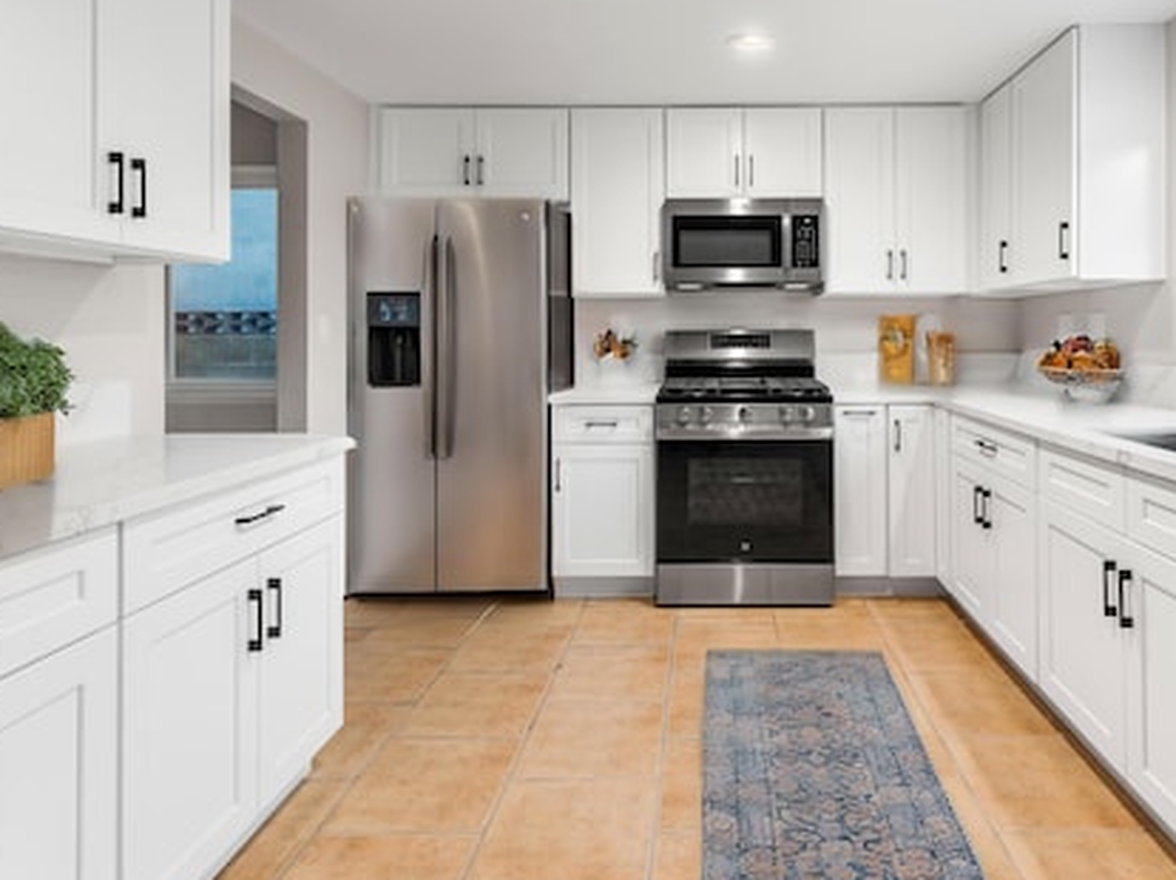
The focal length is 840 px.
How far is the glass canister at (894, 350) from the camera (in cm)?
432.8
